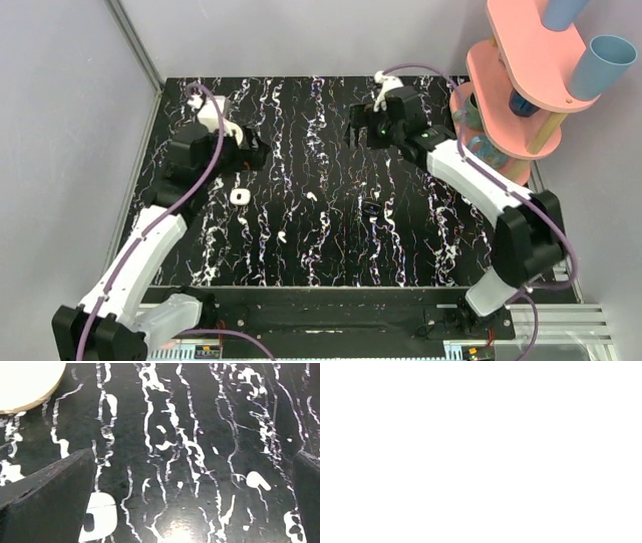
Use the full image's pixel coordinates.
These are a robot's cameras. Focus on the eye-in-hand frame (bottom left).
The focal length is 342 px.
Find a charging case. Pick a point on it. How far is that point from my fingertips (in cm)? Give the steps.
Where the fingertips would meet: pixel (191, 456), depth ≈ 14.9 cm
Charging case: pixel (101, 516), depth ≈ 33.4 cm
Ahead = object depth - fingertip depth = 33.4 - 14.9 = 18.5 cm
Right of the fingertips ≈ -9.2 cm
Down from the fingertips ≈ 8.3 cm
Distance = sqrt(ahead^2 + right^2 + down^2) = sqrt(18.5^2 + (-9.2)^2 + 8.3^2) = 22.3 cm
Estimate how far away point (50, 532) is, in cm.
10.5
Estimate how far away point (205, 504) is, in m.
0.387
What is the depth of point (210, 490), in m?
0.394
